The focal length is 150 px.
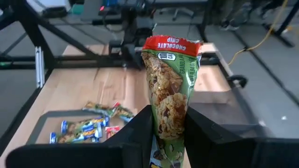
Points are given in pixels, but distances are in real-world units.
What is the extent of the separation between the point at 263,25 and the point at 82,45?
12.185 ft

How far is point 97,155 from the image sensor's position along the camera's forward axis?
0.035 m

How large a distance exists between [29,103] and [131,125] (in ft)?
2.012

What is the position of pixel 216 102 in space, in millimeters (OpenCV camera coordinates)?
(233, 62, 544)

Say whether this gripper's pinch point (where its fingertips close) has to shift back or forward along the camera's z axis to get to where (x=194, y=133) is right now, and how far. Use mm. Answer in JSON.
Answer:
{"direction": "back", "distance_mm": 34}

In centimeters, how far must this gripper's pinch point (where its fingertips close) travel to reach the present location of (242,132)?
40.0

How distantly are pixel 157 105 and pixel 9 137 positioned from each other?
0.559 m

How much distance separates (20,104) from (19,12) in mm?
301

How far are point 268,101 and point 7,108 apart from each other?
2.115 metres

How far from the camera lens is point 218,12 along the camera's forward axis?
2.645 metres

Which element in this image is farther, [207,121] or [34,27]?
[34,27]

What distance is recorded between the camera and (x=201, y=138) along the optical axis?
2.67 inches

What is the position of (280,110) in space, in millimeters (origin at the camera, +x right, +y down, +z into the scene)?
(1338, 269, 1565)

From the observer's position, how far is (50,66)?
0.638 meters

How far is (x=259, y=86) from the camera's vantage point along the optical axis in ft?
5.977

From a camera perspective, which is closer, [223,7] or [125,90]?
[125,90]

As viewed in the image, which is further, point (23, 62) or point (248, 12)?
point (248, 12)

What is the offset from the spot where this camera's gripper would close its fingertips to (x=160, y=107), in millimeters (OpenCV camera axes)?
(-5, -5, -17)

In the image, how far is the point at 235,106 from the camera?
52.8 centimetres

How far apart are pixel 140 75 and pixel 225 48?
2209 mm

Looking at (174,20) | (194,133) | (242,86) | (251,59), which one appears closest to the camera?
(194,133)

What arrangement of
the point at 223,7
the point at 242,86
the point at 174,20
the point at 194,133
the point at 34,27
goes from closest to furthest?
1. the point at 194,133
2. the point at 34,27
3. the point at 242,86
4. the point at 223,7
5. the point at 174,20

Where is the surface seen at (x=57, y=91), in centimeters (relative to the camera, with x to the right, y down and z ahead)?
(-35.3, 2.8, 56.2)

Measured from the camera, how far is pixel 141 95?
560 millimetres

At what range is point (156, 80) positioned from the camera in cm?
9.3

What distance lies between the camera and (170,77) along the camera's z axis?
0.305 ft

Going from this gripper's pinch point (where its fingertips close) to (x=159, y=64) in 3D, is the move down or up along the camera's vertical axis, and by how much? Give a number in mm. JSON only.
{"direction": "up", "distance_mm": 31}
